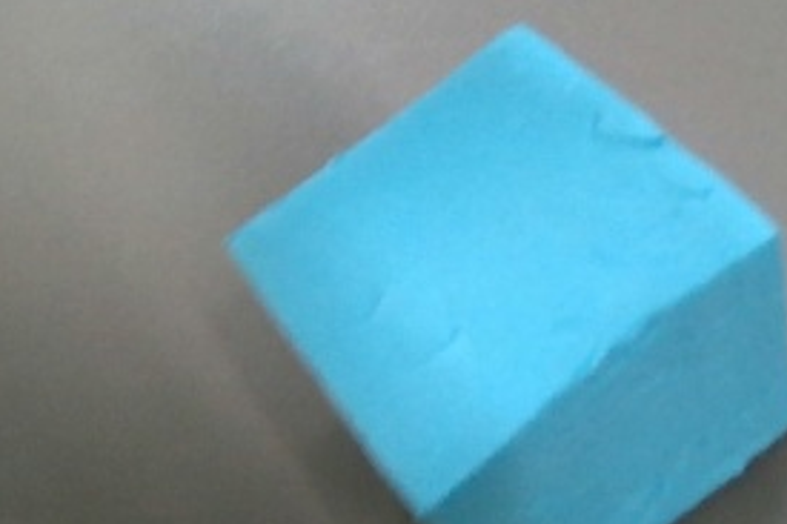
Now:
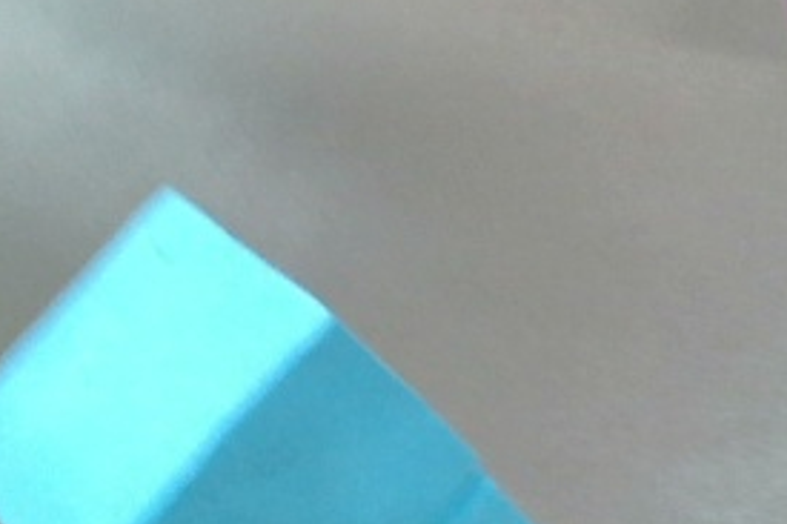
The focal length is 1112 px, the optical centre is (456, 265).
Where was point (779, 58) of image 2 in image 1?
out of view
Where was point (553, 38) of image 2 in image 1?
out of view
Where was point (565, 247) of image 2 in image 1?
out of view
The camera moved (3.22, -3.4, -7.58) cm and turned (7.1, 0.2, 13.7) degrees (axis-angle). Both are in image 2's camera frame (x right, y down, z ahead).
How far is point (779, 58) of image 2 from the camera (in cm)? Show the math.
In image 1: out of view, so can't triangulate
Depth ≈ 33.1 cm
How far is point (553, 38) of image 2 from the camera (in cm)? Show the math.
In image 1: out of view, so can't triangulate
Depth ≈ 38.0 cm
